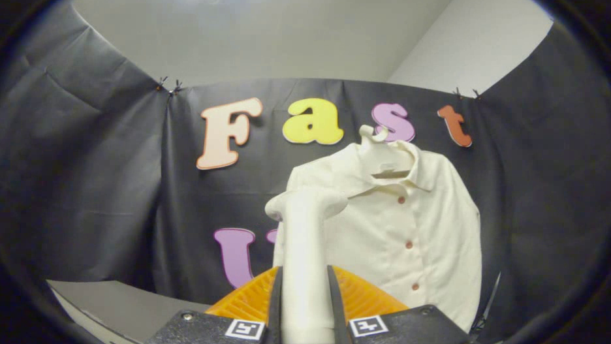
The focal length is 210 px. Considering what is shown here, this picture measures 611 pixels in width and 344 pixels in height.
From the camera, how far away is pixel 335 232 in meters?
0.35

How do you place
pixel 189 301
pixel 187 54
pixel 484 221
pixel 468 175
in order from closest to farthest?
pixel 189 301, pixel 484 221, pixel 468 175, pixel 187 54

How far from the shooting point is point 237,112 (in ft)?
2.69

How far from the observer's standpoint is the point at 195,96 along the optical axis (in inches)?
34.39

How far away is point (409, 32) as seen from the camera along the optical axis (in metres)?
1.60

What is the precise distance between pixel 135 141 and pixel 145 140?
51mm

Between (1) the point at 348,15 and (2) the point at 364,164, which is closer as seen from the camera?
(2) the point at 364,164

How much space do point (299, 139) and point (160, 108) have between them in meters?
0.66

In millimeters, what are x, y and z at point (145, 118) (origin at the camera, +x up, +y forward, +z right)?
(253, 671, -654)

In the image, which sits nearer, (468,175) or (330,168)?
(330,168)

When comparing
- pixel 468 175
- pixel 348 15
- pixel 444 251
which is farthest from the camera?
pixel 348 15

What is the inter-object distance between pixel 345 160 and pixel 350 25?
204.7 cm

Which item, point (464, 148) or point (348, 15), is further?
point (348, 15)

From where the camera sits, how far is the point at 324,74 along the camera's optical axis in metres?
2.31

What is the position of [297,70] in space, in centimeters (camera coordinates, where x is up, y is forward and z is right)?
(134.6, 220.9, -8.9)

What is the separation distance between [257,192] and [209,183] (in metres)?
0.18

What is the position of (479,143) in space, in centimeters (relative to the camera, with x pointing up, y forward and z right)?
(17.5, 85.3, 92.6)

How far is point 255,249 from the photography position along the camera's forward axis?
65.5cm

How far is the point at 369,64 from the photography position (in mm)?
2167

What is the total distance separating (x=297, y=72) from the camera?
2.25 meters

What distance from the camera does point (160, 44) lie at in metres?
1.43

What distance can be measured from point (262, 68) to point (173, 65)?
1.05 meters

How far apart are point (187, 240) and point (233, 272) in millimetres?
207
